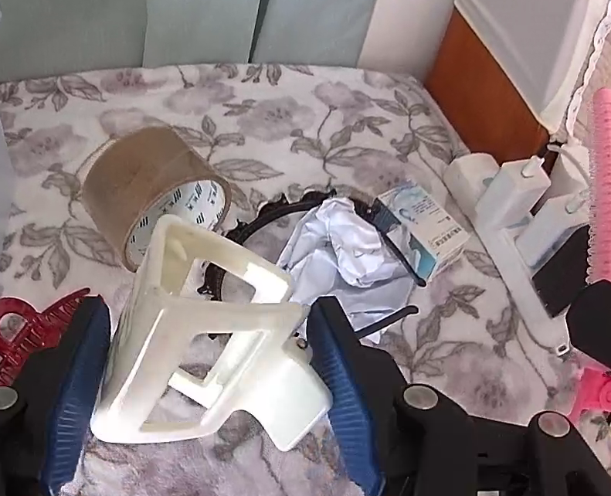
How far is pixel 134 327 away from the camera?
0.086 m

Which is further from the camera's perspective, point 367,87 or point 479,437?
point 367,87

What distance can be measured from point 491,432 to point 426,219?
11.45 inches

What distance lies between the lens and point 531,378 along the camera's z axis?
0.326 meters

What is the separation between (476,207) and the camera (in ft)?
1.233

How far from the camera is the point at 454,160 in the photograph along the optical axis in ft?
1.349

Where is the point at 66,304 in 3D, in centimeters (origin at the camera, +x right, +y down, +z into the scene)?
(-15.6, 4.1, 28.7)

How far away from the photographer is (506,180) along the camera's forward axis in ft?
1.107

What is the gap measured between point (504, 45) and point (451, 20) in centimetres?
9.2

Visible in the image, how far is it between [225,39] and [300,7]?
3.16 inches

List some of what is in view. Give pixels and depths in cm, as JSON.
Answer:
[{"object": "small medicine box", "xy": [423, 231], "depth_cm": 35.3}, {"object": "brown tape roll", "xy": [151, 187], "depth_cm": 26.3}, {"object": "black headband", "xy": [269, 214], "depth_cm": 33.8}]

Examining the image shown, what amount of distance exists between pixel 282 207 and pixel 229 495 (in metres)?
0.197

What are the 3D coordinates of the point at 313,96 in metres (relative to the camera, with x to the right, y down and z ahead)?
(0.011, -0.152, 0.468)

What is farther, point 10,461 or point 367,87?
point 367,87

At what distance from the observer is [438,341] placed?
1.085 feet

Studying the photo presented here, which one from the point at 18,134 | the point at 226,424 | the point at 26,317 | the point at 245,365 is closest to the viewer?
the point at 245,365

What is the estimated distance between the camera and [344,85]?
19.35 inches

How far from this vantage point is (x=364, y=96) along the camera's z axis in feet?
1.593
